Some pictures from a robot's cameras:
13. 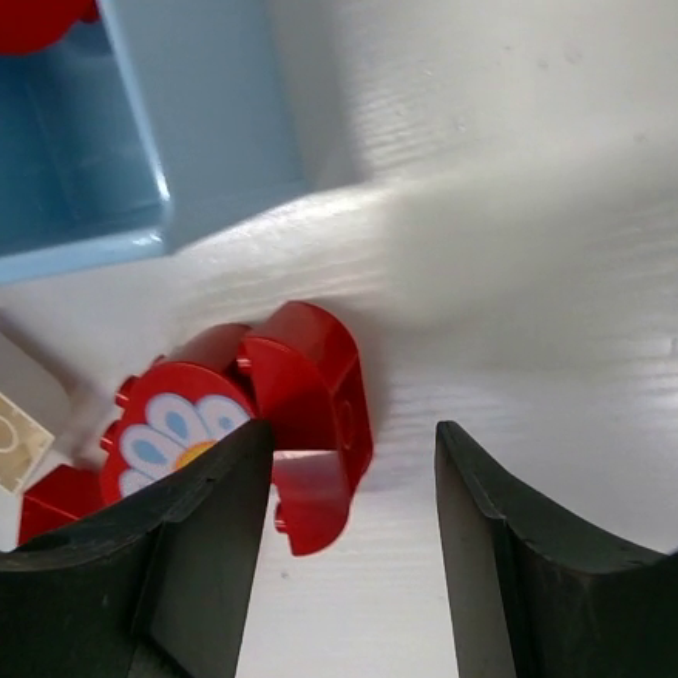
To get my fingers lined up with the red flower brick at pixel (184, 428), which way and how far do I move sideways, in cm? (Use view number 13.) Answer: 4.3 centimeters to the left.
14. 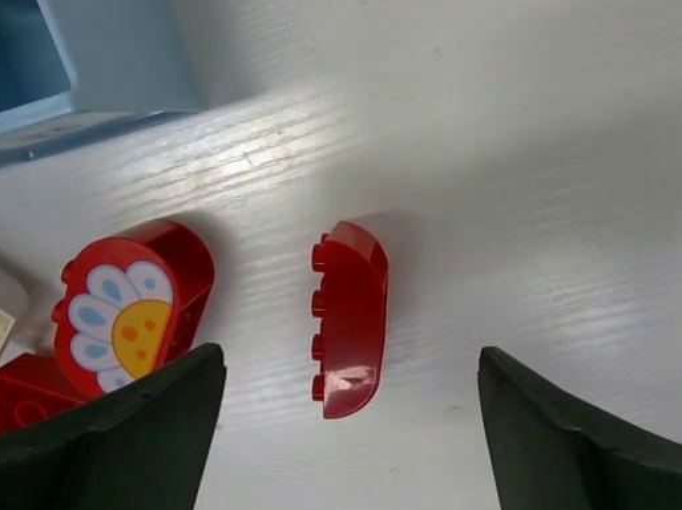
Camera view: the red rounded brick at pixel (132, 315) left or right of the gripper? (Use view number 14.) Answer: Left.
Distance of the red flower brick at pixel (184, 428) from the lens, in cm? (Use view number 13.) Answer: ~15.5 centimeters.
